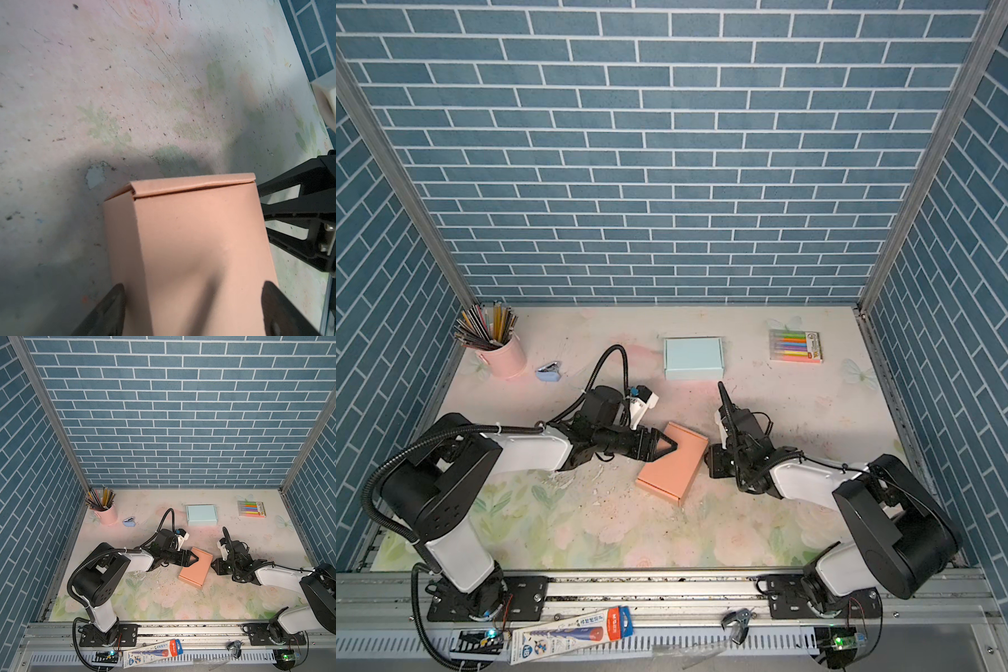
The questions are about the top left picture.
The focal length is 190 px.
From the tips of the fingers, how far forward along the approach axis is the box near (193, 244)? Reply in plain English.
For the fingertips to be even with the box near (193, 244), the arm must advance 15 millimeters.
